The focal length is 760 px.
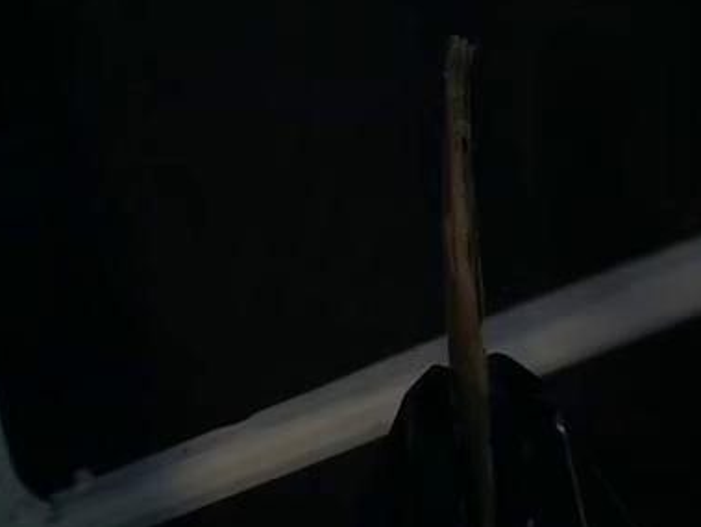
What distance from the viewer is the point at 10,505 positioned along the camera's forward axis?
69.3cm

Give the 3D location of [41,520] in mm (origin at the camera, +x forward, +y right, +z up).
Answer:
(688, -279, -233)

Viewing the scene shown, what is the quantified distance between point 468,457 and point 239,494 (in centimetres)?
64.8

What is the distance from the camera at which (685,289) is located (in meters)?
0.674

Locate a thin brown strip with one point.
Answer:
(457,195)

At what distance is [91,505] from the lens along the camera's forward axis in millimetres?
685

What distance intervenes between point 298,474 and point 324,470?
0.024m

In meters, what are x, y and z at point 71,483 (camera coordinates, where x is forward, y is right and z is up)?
(0.690, -0.253, -0.200)

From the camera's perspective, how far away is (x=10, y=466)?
69.7 cm

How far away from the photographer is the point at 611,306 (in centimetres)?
67.8

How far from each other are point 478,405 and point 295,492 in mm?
643

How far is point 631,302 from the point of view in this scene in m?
0.676

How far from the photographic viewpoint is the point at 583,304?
0.683 m

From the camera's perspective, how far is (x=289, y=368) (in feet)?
2.277
